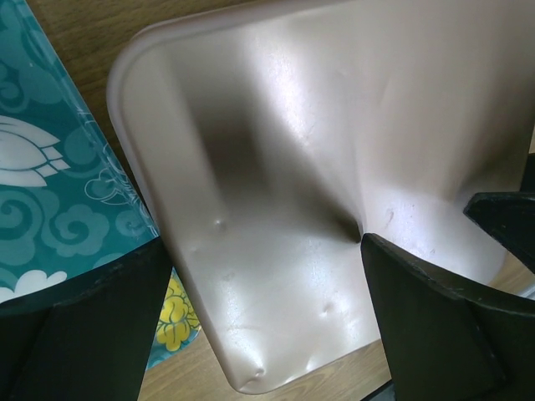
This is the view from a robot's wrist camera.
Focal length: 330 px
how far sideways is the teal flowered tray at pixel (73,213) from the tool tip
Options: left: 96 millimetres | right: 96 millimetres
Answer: left: 96 millimetres
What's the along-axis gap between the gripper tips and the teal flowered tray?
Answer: 17 millimetres
